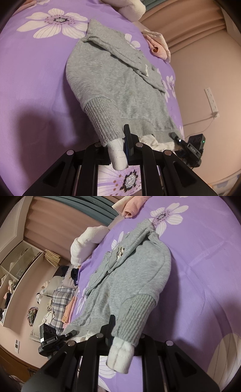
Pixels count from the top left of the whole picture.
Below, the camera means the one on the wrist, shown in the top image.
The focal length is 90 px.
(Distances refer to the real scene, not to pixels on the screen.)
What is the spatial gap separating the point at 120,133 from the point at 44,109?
0.332ft

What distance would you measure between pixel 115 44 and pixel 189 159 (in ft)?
1.54

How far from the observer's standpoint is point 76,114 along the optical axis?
0.408ft

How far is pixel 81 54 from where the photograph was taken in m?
0.16

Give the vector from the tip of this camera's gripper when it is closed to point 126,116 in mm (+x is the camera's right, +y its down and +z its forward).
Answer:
(13, -9, 49)

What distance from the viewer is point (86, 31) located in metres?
0.21

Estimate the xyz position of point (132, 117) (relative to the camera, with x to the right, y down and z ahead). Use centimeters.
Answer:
(2.6, 2.9, 19.0)

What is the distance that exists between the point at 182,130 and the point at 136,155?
73.8 centimetres

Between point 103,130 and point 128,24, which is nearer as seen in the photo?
point 103,130

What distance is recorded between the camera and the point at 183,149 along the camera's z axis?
9.28 inches

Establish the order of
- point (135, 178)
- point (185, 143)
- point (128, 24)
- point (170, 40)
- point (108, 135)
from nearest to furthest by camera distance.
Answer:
point (108, 135) → point (135, 178) → point (185, 143) → point (128, 24) → point (170, 40)

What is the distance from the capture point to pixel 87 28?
0.700 ft

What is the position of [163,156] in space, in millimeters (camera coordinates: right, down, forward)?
(37, 45, 64)

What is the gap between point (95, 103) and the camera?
8.7 cm

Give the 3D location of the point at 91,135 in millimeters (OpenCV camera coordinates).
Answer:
(-43, 48, 128)

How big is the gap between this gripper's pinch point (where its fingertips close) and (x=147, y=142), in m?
0.09

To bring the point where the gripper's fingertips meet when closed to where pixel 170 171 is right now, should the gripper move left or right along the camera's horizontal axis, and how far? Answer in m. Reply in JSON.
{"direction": "right", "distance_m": 0.036}

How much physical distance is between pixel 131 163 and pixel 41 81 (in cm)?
15.3

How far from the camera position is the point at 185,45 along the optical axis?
43.39 inches

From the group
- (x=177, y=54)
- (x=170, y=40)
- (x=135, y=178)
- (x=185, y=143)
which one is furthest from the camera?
(x=177, y=54)

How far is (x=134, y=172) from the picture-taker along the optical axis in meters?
0.15

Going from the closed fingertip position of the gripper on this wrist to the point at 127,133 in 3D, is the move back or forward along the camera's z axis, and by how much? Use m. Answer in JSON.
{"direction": "back", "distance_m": 0.034}

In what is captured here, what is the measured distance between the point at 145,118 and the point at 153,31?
57.57 inches

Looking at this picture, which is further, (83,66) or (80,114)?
(83,66)

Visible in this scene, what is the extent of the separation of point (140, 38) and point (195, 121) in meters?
1.08

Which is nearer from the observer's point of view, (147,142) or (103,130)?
(103,130)

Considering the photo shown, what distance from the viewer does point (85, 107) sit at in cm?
8.8
